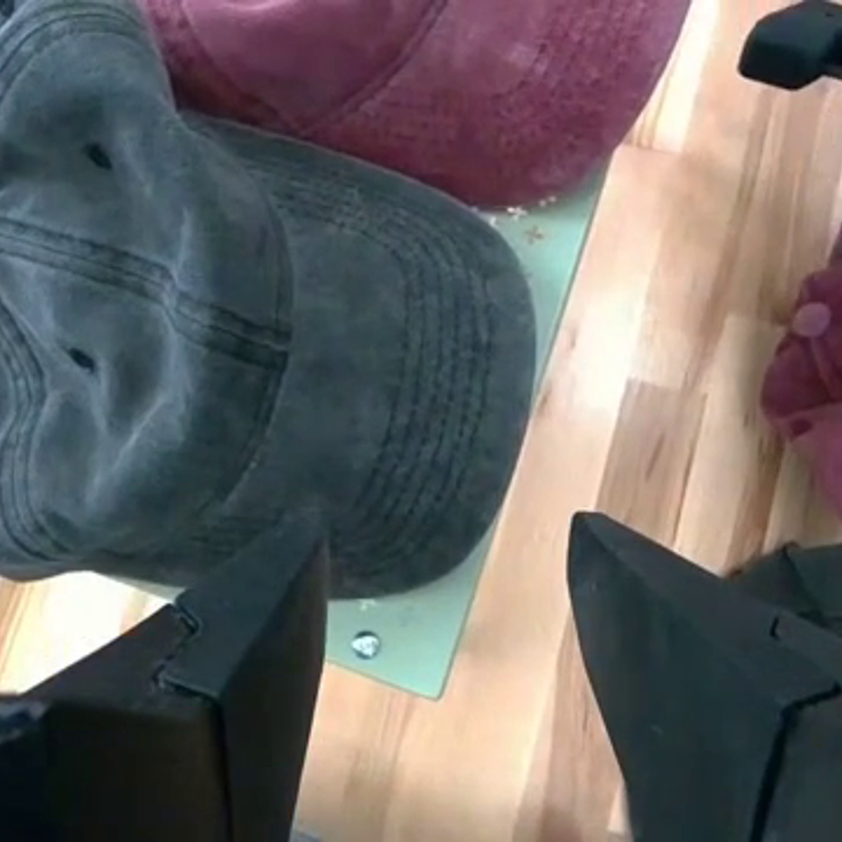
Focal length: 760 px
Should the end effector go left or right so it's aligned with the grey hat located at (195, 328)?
left
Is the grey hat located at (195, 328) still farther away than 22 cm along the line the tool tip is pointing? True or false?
false
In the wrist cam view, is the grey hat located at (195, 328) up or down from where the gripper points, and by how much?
0.9 cm up
